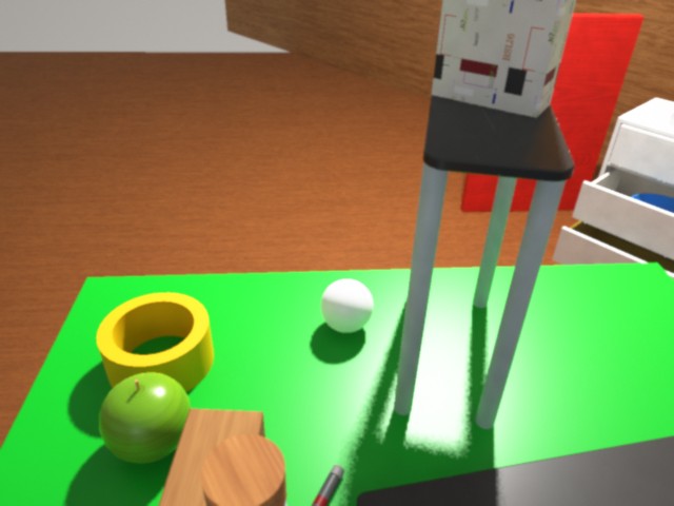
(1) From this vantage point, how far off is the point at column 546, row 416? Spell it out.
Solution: fifty centimetres
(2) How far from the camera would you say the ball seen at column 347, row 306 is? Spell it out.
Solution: fifty-five centimetres
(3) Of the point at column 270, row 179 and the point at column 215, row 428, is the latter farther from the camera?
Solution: no
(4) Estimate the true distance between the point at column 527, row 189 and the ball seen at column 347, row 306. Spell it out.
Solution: two hundred one centimetres
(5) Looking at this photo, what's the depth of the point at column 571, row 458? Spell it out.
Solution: forty-five centimetres
